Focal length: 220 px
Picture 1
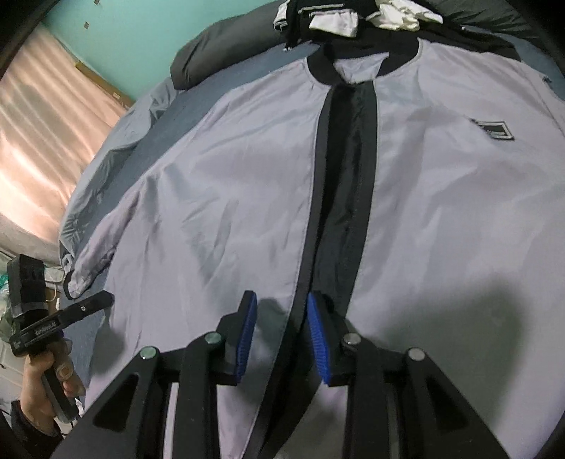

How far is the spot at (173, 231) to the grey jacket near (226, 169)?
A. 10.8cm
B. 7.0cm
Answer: B
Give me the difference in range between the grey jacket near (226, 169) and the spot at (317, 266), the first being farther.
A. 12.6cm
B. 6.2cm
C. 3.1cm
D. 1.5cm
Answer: B
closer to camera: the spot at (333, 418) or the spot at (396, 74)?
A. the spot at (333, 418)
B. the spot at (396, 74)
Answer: A
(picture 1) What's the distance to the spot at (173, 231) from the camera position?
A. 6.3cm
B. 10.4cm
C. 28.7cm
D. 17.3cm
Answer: D
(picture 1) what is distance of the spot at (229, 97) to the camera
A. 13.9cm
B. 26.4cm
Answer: B
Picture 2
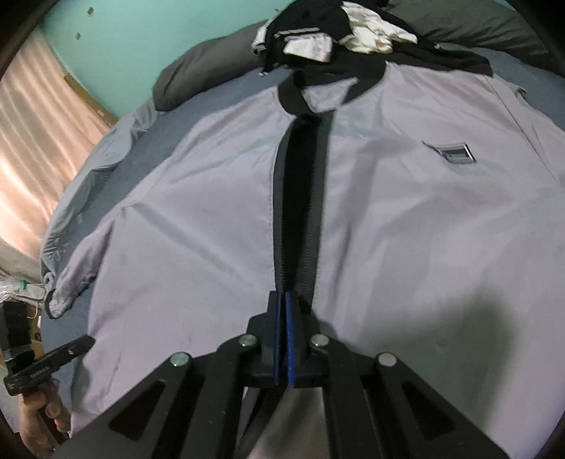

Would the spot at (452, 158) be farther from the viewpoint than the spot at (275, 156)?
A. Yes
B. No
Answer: B
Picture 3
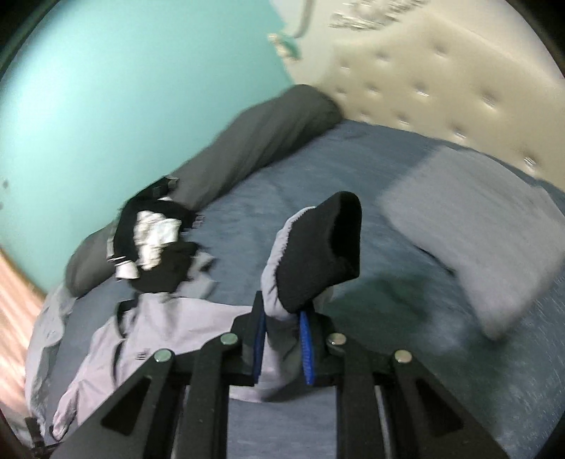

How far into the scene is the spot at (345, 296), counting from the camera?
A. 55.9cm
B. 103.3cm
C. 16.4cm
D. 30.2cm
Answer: D
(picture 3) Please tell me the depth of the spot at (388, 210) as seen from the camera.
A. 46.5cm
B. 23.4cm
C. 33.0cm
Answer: C
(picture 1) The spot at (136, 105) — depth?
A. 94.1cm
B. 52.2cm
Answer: A
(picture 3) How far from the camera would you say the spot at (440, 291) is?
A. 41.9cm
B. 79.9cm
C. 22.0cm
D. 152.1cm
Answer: C
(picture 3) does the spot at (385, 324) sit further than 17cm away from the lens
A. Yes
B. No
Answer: A
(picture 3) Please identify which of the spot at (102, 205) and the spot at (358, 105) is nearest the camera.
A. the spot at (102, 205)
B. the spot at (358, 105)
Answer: B
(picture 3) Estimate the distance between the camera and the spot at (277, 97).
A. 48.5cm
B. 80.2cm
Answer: B
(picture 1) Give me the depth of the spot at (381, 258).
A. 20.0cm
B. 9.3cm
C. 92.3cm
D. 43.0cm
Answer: B
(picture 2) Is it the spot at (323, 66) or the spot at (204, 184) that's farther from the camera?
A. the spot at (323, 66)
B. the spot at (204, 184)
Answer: A
